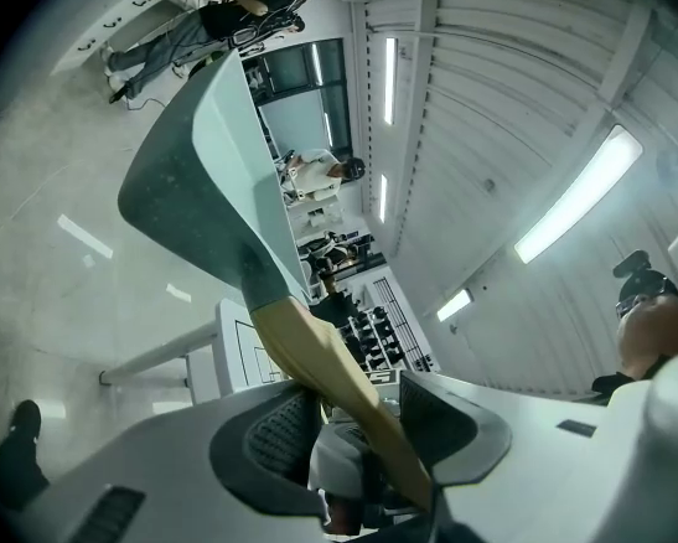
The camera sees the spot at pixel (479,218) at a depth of 6.5ft.
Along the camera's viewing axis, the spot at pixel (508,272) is 5.7ft out.
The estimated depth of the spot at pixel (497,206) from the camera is 5.3ft.
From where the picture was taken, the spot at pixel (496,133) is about 4.0ft away.
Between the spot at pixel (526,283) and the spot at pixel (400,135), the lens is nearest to the spot at pixel (526,283).
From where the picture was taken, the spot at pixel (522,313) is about 5.4ft away.
